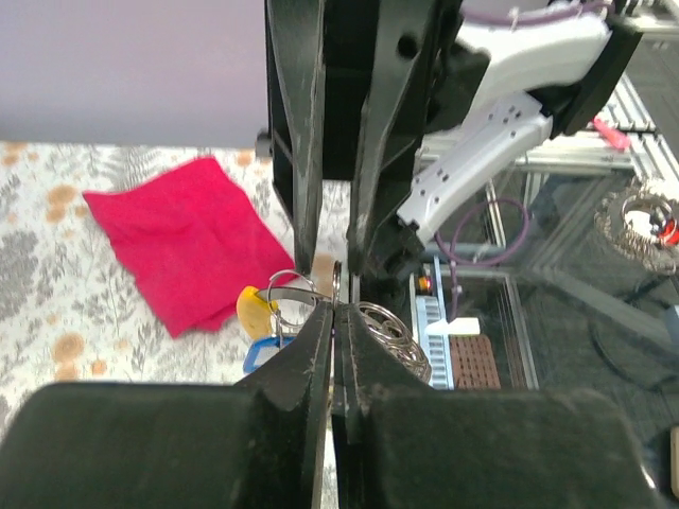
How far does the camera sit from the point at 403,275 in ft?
1.617

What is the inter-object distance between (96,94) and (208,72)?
0.211 metres

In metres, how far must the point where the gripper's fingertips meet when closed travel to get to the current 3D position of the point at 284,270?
0.422

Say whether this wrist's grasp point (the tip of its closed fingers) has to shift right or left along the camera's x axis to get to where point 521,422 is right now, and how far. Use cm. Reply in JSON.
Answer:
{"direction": "right", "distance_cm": 1.8}

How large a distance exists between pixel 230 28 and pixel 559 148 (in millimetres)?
614

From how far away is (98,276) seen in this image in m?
0.592

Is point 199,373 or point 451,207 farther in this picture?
point 199,373

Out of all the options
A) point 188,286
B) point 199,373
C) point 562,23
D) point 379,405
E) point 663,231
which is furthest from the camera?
point 663,231

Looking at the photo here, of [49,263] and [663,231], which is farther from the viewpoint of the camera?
[663,231]

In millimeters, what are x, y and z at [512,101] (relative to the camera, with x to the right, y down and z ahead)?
(189, -176, 453)

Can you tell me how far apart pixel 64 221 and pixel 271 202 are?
1.070 feet

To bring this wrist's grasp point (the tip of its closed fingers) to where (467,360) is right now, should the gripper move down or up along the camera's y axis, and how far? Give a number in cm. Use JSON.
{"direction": "down", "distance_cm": 13.3}

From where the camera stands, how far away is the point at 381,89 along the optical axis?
0.458 ft

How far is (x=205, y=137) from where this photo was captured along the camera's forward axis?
0.784 m

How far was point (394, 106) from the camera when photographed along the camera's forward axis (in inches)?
5.47

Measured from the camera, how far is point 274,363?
0.290ft

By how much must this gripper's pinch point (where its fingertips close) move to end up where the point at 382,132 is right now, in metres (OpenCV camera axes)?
(0.017, -0.061, -0.013)

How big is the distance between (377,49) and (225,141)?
71.1 centimetres

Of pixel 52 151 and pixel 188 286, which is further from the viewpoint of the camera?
pixel 52 151

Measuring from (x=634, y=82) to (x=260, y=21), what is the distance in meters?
0.819

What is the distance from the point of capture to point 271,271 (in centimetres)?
58.4

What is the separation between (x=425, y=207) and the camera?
1.527 ft

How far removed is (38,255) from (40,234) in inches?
1.51

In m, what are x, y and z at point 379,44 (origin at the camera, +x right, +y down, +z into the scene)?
(0.013, -0.075, 0.142)

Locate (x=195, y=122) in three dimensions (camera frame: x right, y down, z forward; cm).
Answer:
(-27.0, -25.4, 75.7)

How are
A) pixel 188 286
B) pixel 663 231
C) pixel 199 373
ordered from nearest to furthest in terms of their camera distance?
pixel 199 373
pixel 188 286
pixel 663 231

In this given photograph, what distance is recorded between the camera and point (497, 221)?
0.741 metres
